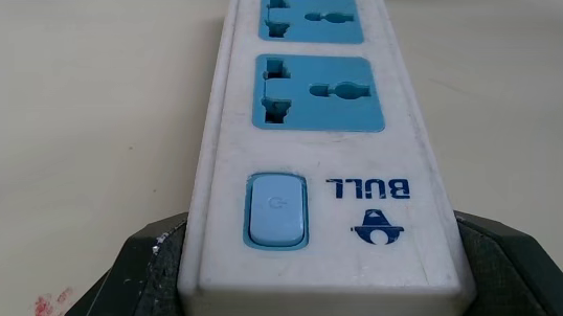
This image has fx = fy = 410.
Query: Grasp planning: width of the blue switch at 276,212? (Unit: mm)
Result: roughly 12 millimeters
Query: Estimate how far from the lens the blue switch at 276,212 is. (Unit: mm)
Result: roughly 84 millimeters
